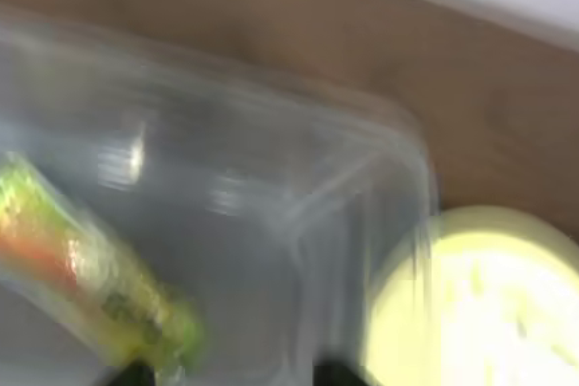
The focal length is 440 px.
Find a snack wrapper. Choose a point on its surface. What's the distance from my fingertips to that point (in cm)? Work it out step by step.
Where the fingertips would meet: pixel (225, 376), depth: about 9.5 cm
Snack wrapper: pixel (66, 275), depth: about 21.0 cm
Ahead = object depth - fingertip depth = 21.0 - 9.5 = 11.5 cm
Right of the fingertips: about -7.8 cm
Down from the fingertips: about -0.8 cm
Straight-line distance = sqrt(ahead^2 + right^2 + down^2) = sqrt(11.5^2 + (-7.8)^2 + (-0.8)^2) = 13.9 cm
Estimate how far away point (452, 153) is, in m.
0.295
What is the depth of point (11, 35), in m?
0.257
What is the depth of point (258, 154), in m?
0.266
